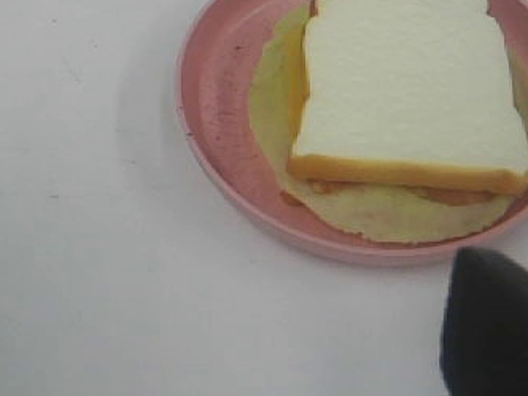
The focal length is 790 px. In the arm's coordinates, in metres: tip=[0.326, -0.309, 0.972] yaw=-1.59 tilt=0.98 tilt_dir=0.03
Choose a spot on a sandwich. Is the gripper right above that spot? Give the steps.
Sandwich: pixel (409, 78)
Where the gripper would land: below the picture
Gap right in the picture ≈ 0.089 m
Gap up in the picture ≈ 0.189 m
Picture right, in the arm's axes = (cos(yaw), sin(yaw)) = (cos(-1.59), sin(-1.59)) = (-0.019, -1.000)
Picture up, in the arm's axes = (-sin(yaw), cos(yaw)) = (1.000, -0.019)
Move = gap right · picture right + gap up · picture up = 0.089 · (-0.019, -1.000) + 0.189 · (1.000, -0.019) = (0.187, -0.093) m
New position = tip + move = (0.326, -0.309) + (0.187, -0.093) = (0.513, -0.402) m
Distance to move = √(0.187² + (-0.093)²) = 0.209 m
Lined up (within 0.02 m)? 0.209 ≥ 0.02, so no
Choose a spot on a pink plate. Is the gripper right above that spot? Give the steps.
Pink plate: pixel (212, 93)
Where the gripper would land: below the picture
Gap right in the picture ≈ -0.008 m
Gap up in the picture ≈ 0.215 m
Picture right, in the arm's axes = (cos(yaw), sin(yaw)) = (cos(-1.59), sin(-1.59)) = (-0.019, -1.000)
Picture up, in the arm's axes = (-sin(yaw), cos(yaw)) = (1.000, -0.019)
Move = gap right · picture right + gap up · picture up = -0.008 · (-0.019, -1.000) + 0.215 · (1.000, -0.019) = (0.215, 0.004) m
New position = tip + move = (0.326, -0.309) + (0.215, 0.004) = (0.541, -0.305) m
Distance to move = √(0.215² + 0.004²) = 0.215 m
Lined up (within 0.02 m)? 0.215 ≥ 0.02, so no
